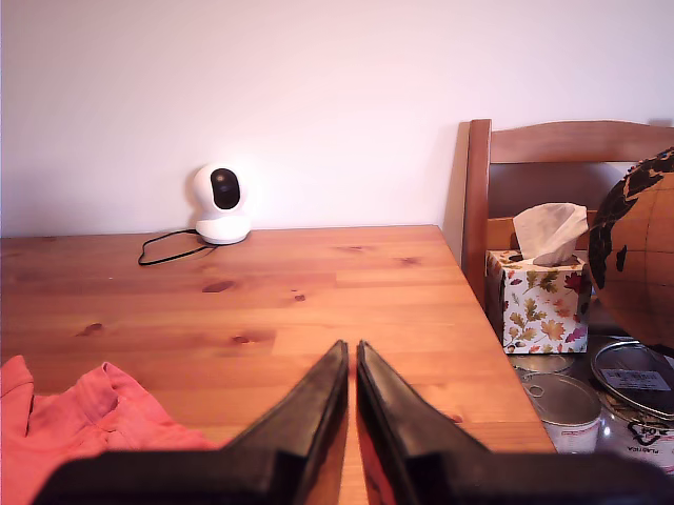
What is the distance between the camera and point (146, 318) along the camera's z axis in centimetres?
53.9

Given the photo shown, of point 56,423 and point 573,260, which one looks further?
point 573,260

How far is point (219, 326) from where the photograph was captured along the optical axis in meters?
0.522

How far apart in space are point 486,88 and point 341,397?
29.50 inches

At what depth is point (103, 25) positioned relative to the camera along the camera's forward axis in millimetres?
705

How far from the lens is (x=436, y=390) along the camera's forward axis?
0.423 metres

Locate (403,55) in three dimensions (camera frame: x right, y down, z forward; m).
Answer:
(0.093, -0.303, 0.736)

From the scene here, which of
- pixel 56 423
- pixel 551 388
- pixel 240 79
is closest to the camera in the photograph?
pixel 56 423

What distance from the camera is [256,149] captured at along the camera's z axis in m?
0.781

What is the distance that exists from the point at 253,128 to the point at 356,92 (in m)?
0.174

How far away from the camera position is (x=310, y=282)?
2.100ft

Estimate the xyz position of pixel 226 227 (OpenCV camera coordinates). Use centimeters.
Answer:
(-18.9, -4.0, 78.0)

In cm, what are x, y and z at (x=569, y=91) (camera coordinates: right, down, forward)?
(35.9, -25.7, 76.5)

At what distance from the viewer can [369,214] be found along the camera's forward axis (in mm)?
833

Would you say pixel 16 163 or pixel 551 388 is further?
pixel 16 163

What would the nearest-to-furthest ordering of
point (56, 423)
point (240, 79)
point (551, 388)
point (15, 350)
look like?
point (56, 423), point (15, 350), point (551, 388), point (240, 79)

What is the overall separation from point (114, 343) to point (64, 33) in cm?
50.4

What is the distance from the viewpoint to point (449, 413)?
1.290 ft

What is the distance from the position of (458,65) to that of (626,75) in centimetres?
26.7

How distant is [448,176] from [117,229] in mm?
571

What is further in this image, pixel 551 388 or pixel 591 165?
pixel 591 165

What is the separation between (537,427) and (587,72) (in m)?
0.609

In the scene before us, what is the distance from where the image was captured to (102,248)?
29.48 inches
